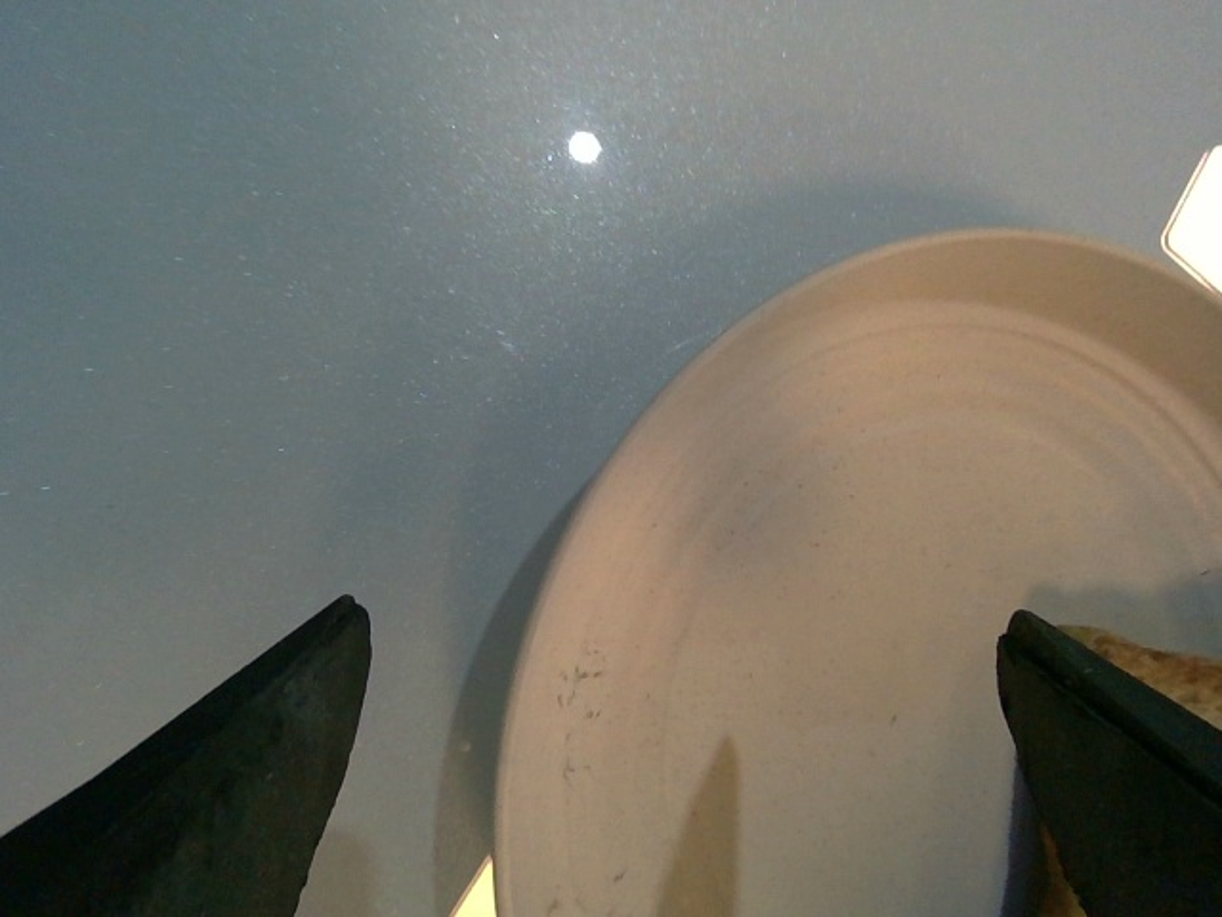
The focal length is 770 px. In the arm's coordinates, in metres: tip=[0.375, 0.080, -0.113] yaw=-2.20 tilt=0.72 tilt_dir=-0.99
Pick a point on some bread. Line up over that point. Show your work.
Bread: pixel (1192, 682)
Spot straight below the gripper: (592, 614)
Gap right in the picture ≈ 0.125 m
Gap up in the picture ≈ -0.013 m
Picture right, in the arm's axes = (cos(yaw), sin(yaw)) = (cos(-2.20), sin(-2.20)) = (-0.589, -0.808)
Picture up, in the arm's axes = (-sin(yaw), cos(yaw)) = (0.808, -0.589)
Move = gap right * picture right + gap up * picture up = 0.125 * (-0.589, -0.808) + (-0.013) * (0.808, -0.589) = (-0.084, -0.093) m
Goal = tip + move = (0.375, 0.080) + (-0.084, -0.093) = (0.291, -0.013) m
Distance to move = sqrt((-0.084)^2 + (-0.093)^2) = 0.125 m
Lined up before moving (within 0.02 m)? 0.125 >= 0.02, so no
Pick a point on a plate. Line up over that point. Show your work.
Plate: pixel (841, 574)
Spot straight below the gripper: (592, 614)
Gap right in the picture ≈ 0.057 m
Gap up in the picture ≈ 0.008 m
Picture right, in the arm's axes = (cos(yaw), sin(yaw)) = (cos(-2.20), sin(-2.20)) = (-0.589, -0.808)
Picture up, in the arm's axes = (-sin(yaw), cos(yaw)) = (0.808, -0.589)
Move = gap right * picture right + gap up * picture up = 0.057 * (-0.589, -0.808) + 0.008 * (0.808, -0.589) = (-0.027, -0.051) m
Goal = tip + move = (0.375, 0.080) + (-0.027, -0.051) = (0.348, 0.029) m
Distance to move = sqrt((-0.027)^2 + (-0.051)^2) = 0.058 m
Lined up before moving (within 0.02 m)? 0.058 >= 0.02, so no
